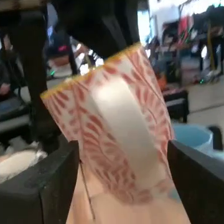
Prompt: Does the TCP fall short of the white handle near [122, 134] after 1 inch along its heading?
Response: No.

